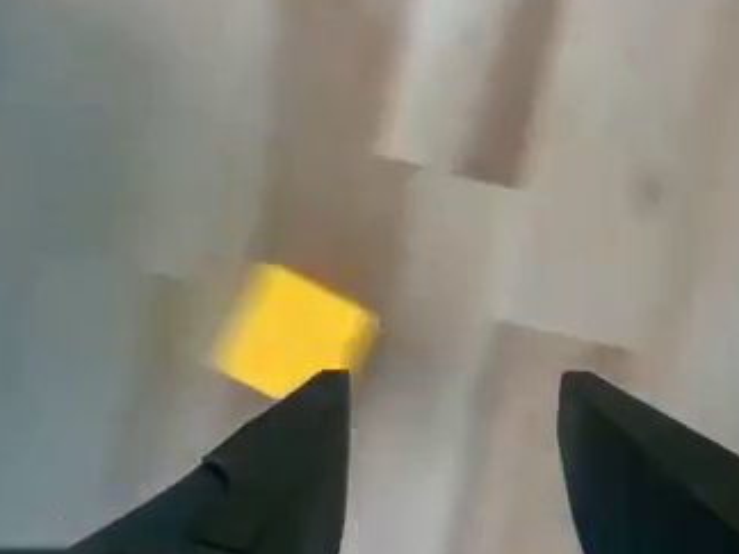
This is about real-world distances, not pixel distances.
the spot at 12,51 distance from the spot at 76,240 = 2.2 inches
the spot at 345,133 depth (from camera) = 8.6 inches
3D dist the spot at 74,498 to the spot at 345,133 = 5.3 inches
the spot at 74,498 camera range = 8.6 inches
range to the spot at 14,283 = 8.5 inches
